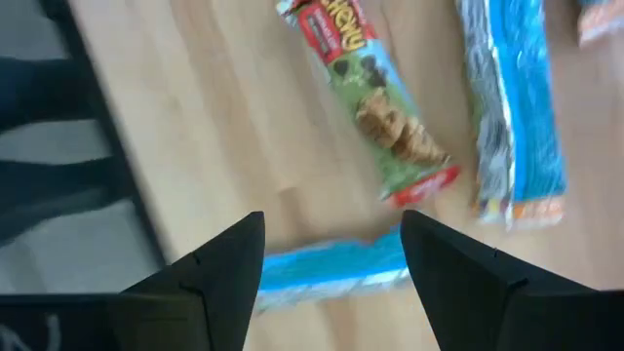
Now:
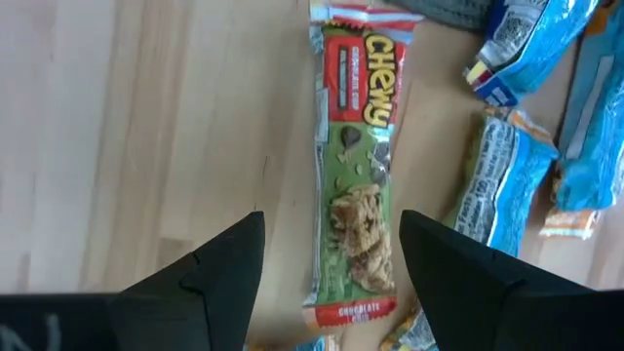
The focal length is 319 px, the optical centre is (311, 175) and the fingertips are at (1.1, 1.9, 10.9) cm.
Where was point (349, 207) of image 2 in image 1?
[367, 114]
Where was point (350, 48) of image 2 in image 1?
[313, 13]
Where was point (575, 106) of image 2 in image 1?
out of view
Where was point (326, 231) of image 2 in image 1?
[363, 134]
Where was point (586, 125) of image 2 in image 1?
out of view
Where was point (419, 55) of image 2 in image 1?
out of view
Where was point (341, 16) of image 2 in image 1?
out of view
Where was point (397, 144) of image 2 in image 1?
[395, 46]
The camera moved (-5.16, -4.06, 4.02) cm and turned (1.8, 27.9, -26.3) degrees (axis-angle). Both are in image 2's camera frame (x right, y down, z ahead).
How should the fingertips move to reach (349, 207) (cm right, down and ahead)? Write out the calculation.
Same point in image 1: (367, 114)
Lens distortion: small
Without the rotation = (367, 114) rotated by (-1.8, -27.9, 26.3) degrees = (233, 119)
Shift in x = 233 - 349 = -116 px
Pixels from centre = 233 - 311 = -78 px
Depth = (focal length * move right - pixels from centre * move ahead) / shift = (319 * (-5.16) - (-78) * 4.02) / (-116) = (-1646.04 - (-313.56)) / (-116) = -1332.48 / (-116) = 11.5 cm
Right of the camera = (x - centre x) * depth / focal length = (349 - 311) * 11.5 / 319 = 1.4 cm
Down from the camera = (y - centre y) * depth / focal length = (207 - 175) * 11.5 / 319 = 1.2 cm
Offset = (right, down, depth) - fingertips = (1.4, 1.2, 11.5) - (1.1, 1.9, 10.9) = (0.3, -0.7, 0.6) cm
Between the fingers? maybe
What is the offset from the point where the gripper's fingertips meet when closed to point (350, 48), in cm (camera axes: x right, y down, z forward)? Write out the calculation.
Same point in image 1: (313, 13)
Lens distortion: small
Without the rotation = (313, 13) rotated by (-1.8, -27.9, 26.3) degrees = (231, -2)
Shift in x = 231 - 350 = -119 px
Pixels from centre = 231 - 311 = -80 px
Depth = (focal length * move right - pixels from centre * move ahead) / shift = (319 * (-5.16) - (-80) * 4.02) / (-119) = (-1646.04 - (-321.6)) / (-119) = -1324.44 / (-119) = 11.1 cm
Right of the camera = (x - centre x) * depth / focal length = (350 - 311) * 11.1 / 319 = 1.4 cm
Down from the camera = (y - centre y) * depth / focal length = (48 - 175) * 11.1 / 319 = -4.4 cm
Offset = (right, down, depth) - fingertips = (1.4, -4.4, 11.1) - (1.1, 1.9, 10.9) = (0.3, -6.3, 0.2) cm
Between the fingers? no
